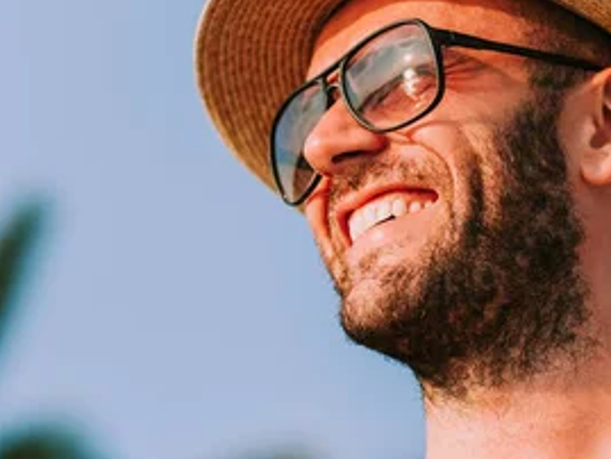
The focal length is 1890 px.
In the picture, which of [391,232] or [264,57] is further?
[264,57]

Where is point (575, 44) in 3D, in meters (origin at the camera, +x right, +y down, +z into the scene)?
(0.52, -0.36, 3.64)

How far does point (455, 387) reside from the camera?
10.9ft

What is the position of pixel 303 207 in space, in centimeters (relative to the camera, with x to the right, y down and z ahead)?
(0, -4, 371)

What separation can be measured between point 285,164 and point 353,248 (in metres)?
0.47

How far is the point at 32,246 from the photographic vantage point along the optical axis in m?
11.3

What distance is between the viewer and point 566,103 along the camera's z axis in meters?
3.55

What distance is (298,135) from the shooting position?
146 inches

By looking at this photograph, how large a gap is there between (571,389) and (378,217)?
48cm

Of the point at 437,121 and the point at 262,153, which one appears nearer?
the point at 437,121

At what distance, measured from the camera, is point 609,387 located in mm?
3230

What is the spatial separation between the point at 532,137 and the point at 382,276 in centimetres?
41

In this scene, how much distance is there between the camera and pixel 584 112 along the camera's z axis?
356cm

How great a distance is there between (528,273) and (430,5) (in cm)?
63

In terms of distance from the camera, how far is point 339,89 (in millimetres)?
3588

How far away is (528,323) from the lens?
3.31m

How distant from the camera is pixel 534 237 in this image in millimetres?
3356

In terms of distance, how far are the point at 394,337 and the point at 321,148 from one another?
0.42m

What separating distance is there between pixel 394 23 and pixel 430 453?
82 centimetres

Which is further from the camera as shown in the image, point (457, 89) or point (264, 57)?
point (264, 57)

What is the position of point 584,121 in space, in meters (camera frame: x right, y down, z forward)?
(0.53, -0.20, 3.55)
